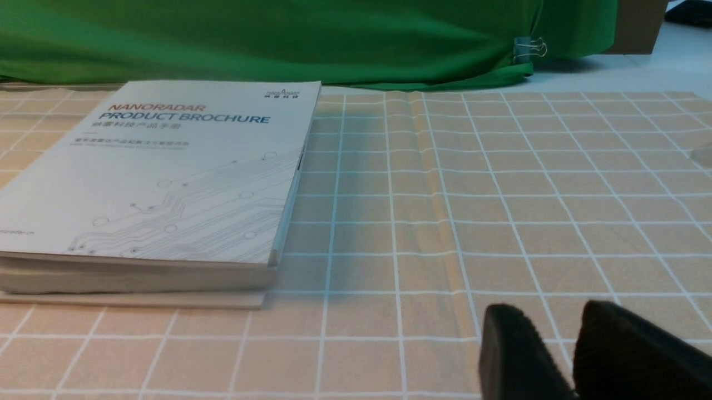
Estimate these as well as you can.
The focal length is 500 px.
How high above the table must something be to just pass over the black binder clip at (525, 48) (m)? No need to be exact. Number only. 0.05
